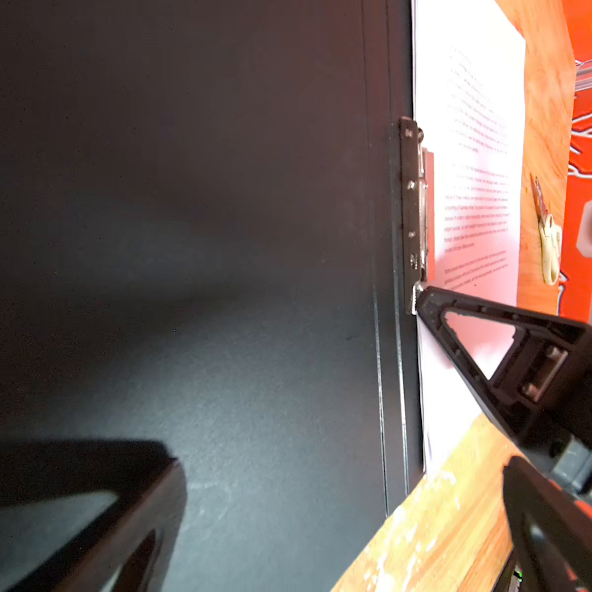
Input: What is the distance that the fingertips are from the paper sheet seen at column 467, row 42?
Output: ~262 mm
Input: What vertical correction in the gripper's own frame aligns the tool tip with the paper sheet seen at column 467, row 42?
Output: 126 mm up
